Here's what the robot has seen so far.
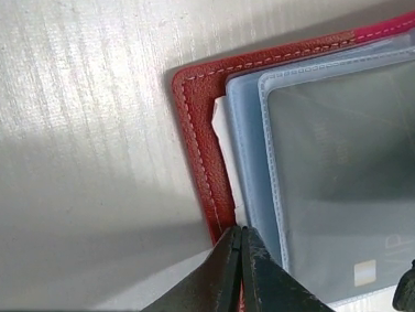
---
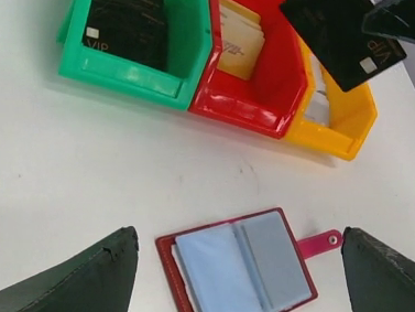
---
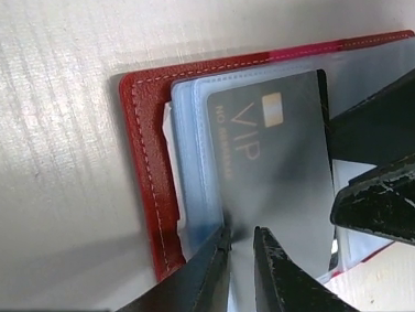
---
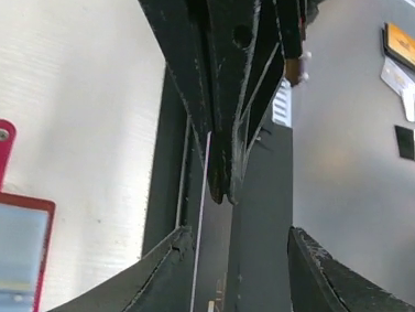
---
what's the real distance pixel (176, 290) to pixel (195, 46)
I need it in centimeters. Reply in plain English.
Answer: Roughly 9.5 cm in a straight line.
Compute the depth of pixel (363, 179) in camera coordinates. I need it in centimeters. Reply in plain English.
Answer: 57.2 cm from the camera.
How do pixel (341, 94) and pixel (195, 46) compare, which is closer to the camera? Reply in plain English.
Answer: Pretty sure it's pixel (195, 46).
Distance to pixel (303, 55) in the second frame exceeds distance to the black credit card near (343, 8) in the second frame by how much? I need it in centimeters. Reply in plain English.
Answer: by 18.5 cm
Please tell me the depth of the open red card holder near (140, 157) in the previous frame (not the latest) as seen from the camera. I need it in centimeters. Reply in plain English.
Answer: Somewhere near 13.6 cm.
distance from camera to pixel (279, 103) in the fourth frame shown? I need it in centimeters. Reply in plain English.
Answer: Around 54.0 cm.
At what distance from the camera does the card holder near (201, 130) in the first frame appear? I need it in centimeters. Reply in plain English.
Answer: Close to 13.5 cm.
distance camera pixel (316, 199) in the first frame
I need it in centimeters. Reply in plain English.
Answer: Around 13.8 cm.
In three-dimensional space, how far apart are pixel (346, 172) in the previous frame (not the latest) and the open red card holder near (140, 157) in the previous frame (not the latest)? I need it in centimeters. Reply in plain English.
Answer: About 9.3 cm.
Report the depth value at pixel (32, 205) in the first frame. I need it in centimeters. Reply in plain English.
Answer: Somewhere near 11.7 cm.
